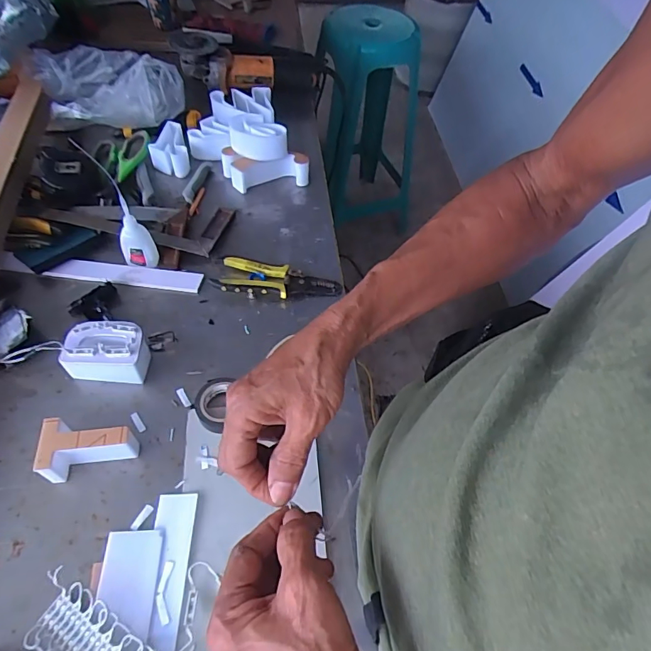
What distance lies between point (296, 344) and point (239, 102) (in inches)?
27.12

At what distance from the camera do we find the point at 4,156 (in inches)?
25.57

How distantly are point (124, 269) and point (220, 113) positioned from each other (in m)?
0.36

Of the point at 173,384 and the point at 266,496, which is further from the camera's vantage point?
the point at 173,384

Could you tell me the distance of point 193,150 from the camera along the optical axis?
76.9 centimetres

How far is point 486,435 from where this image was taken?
9.69 inches

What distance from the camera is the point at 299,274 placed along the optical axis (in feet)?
2.10

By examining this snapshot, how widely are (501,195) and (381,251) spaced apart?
1459 millimetres

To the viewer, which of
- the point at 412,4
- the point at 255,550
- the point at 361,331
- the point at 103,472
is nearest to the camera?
the point at 255,550

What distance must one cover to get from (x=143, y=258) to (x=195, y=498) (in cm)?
33.2

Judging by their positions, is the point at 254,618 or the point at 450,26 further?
the point at 450,26

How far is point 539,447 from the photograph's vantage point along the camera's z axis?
22.0 cm

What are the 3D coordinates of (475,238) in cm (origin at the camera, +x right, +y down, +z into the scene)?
(12.0, -7.0, 36.6)

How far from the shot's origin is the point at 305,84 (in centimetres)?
91.4

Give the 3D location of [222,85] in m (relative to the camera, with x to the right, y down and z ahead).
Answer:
(-0.200, -0.468, 0.891)

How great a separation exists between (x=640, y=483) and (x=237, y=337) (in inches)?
18.27

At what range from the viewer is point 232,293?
1.995 feet

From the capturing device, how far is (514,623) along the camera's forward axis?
213 mm

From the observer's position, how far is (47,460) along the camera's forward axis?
0.43 metres

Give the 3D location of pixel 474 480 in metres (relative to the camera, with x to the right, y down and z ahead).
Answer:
(0.079, 0.082, 0.243)

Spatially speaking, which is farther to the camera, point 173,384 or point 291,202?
point 291,202

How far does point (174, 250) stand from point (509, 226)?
0.45 m

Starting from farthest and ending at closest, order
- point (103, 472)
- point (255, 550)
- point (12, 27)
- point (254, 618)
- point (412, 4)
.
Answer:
1. point (412, 4)
2. point (12, 27)
3. point (103, 472)
4. point (255, 550)
5. point (254, 618)
